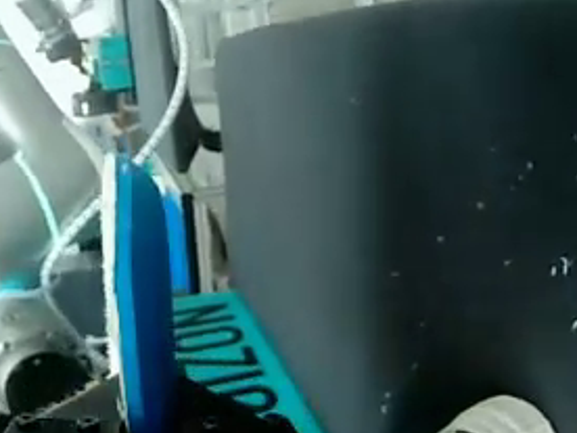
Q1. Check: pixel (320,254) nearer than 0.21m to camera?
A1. nope

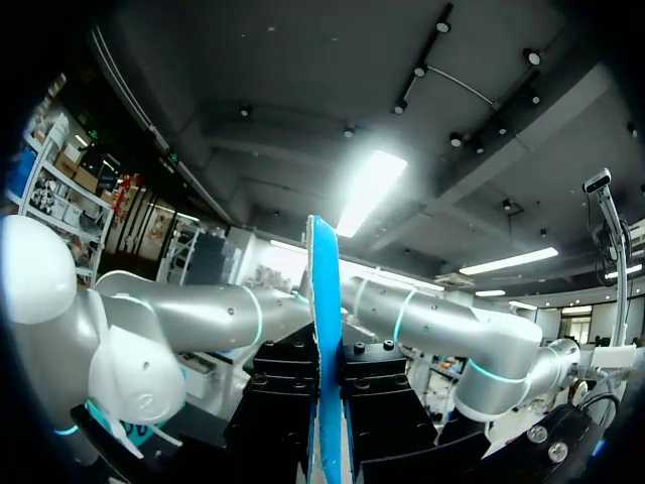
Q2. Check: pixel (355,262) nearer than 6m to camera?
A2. yep

